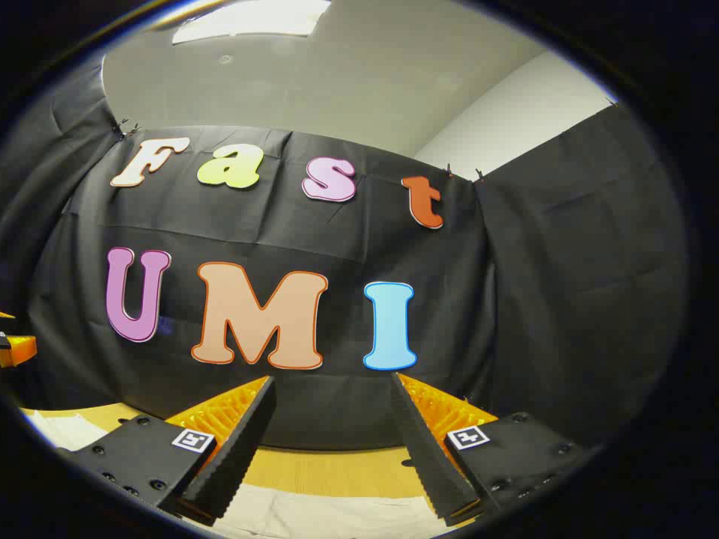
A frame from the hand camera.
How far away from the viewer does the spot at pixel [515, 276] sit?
92.4 centimetres.
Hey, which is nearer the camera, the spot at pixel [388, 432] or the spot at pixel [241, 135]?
The spot at pixel [388, 432].
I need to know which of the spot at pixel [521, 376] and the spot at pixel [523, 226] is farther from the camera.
The spot at pixel [523, 226].
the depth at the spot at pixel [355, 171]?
92.6 centimetres.
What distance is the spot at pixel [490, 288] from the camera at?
95.8 centimetres.
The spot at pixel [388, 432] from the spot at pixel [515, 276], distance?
87.0 centimetres.
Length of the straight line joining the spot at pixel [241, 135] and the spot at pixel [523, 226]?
138.9 centimetres.
